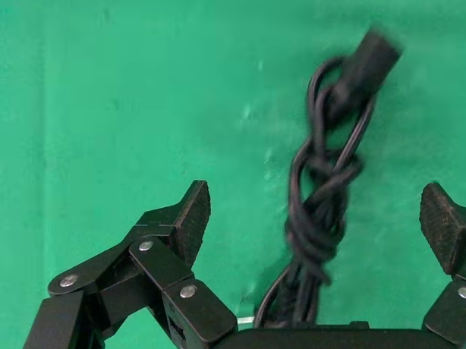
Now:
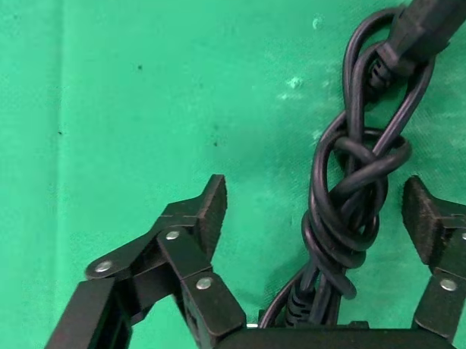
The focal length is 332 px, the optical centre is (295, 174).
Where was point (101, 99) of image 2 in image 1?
[81, 130]
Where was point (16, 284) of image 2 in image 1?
[6, 296]
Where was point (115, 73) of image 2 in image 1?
[92, 109]
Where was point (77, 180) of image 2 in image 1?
[62, 200]
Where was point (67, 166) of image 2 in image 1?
[52, 188]
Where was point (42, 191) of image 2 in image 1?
[29, 211]
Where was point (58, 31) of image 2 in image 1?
[40, 75]
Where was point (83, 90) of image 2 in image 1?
[65, 124]
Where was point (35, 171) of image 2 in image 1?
[22, 194]
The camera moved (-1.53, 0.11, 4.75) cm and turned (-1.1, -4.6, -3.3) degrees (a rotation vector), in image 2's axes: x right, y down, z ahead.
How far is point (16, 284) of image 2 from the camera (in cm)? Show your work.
In image 1: (6, 296)
Lens distortion: small
With the camera's turn undone = (6, 296) rotated by (1.1, 4.6, 3.3) degrees = (46, 267)
Disparity in x = 46 - 16 = 30 px
Pixels from centre = 46 - 295 = -249 px
Depth = (focal length · move right - pixels from centre · move ahead) / disparity = (332 · (-1.53) - (-249) · 4.75) / 30 = (-507.96 - (-1182.75)) / 30 = 674.79 / 30 = 22.5 cm
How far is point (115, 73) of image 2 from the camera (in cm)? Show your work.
In image 1: (92, 109)
Lens distortion: small
With the camera's turn undone = (92, 109) rotated by (1.1, 4.6, 3.3) degrees = (130, 95)
Disparity in y = 95 - 73 = 22 px
Pixels from centre = 95 - 174 = -79 px
Depth = (focal length · move down - pixels from centre · move ahead) / disparity = (332 · 0.11 - (-79) · 4.75) / 22 = (36.52 - (-375.25)) / 22 = 411.77 / 22 = 18.7 cm
